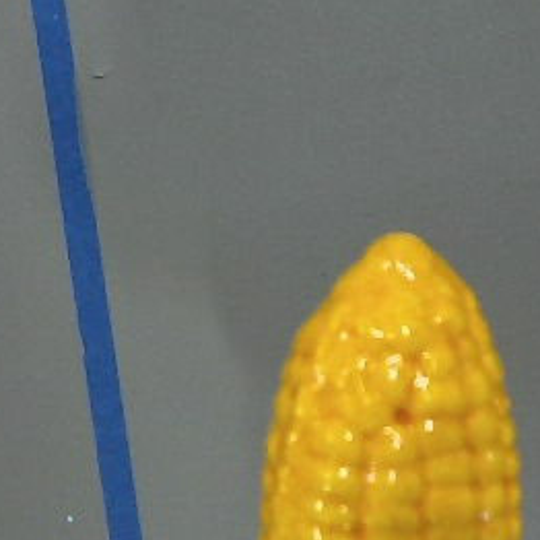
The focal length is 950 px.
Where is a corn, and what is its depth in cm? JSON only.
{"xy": [390, 538], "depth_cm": 13.4}
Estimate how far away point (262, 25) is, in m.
0.258
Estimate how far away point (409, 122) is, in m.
0.254
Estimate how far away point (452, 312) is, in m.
0.144
